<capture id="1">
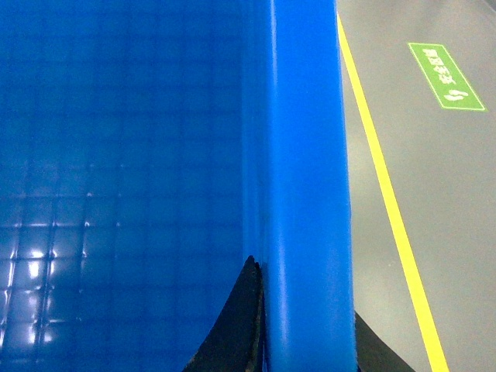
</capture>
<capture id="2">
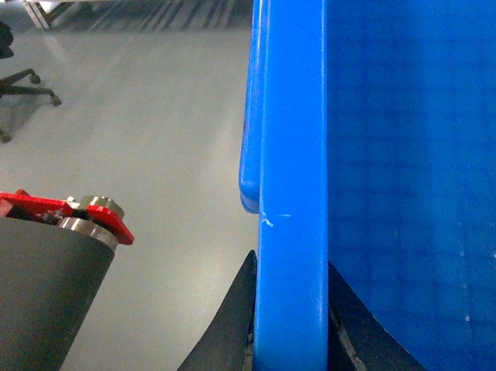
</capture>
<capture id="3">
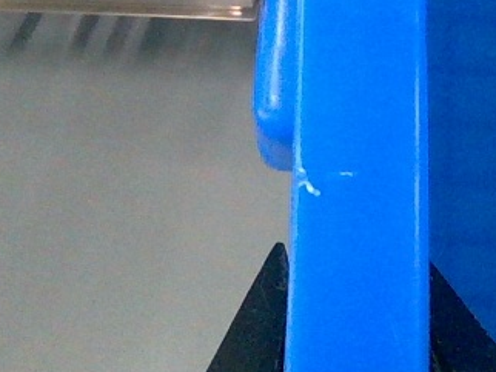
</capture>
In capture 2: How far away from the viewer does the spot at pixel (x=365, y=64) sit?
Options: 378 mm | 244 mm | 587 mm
244 mm
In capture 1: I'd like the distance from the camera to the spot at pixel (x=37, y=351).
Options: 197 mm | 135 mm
197 mm
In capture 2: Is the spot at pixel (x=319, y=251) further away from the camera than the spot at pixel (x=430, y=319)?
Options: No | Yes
No
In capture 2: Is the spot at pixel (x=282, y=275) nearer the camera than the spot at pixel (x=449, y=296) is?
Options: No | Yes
Yes
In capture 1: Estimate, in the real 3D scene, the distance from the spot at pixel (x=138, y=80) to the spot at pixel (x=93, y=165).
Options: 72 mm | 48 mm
72 mm
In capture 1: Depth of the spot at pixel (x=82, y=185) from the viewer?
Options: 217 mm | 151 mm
217 mm
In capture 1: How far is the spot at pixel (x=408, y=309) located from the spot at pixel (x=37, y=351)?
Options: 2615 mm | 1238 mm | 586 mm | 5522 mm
1238 mm
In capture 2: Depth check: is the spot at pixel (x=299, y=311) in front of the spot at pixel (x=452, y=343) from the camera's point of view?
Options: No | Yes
Yes
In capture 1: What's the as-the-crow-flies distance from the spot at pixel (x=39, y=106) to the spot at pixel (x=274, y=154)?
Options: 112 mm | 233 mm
233 mm
